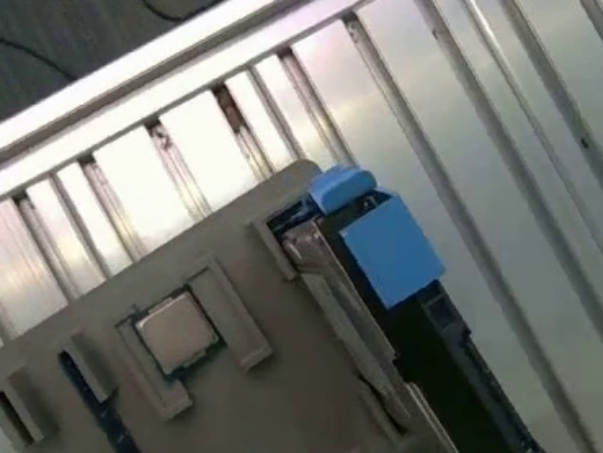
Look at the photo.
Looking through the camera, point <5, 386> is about 11.5in away.
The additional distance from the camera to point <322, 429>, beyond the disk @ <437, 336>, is 5.5in.
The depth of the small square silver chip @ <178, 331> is 12.5in.
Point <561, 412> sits 14.1in from the camera.
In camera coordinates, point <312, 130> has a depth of 13.7in.
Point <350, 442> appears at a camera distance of 13.1in.
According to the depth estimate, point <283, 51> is 13.9in from the camera.
